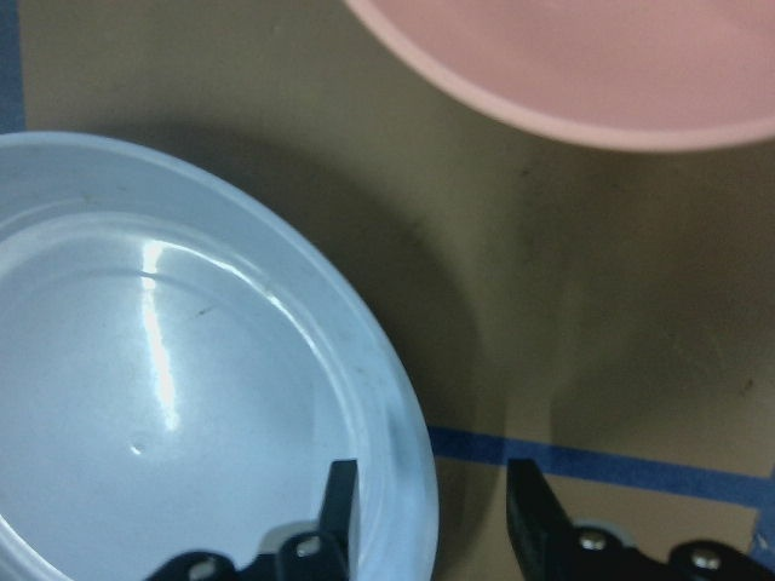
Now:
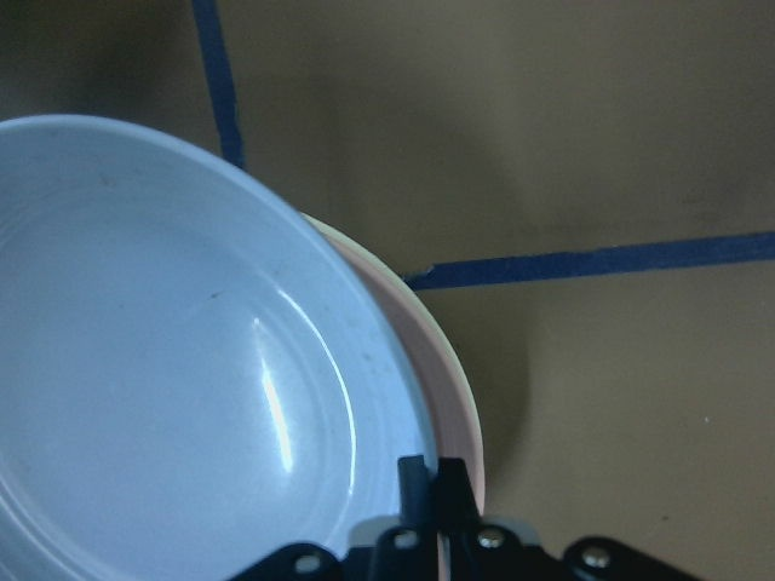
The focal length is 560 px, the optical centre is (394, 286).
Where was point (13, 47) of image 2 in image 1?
out of view
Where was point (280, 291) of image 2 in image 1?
moved
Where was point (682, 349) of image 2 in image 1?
out of view
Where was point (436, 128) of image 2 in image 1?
out of view
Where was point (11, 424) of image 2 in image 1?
out of view
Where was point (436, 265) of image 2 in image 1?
out of view
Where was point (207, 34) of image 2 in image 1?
out of view
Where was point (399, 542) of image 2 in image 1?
on the gripper
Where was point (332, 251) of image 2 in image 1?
moved
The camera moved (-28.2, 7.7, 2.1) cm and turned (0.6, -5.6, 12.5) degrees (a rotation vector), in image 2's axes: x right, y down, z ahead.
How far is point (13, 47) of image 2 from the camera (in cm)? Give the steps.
Match in image 1: out of view, so can't triangulate
Depth by eye ≈ 22.0 cm
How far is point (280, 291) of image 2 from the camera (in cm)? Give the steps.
Match in image 1: it moved, so can't triangulate
Depth by eye ≈ 19.0 cm
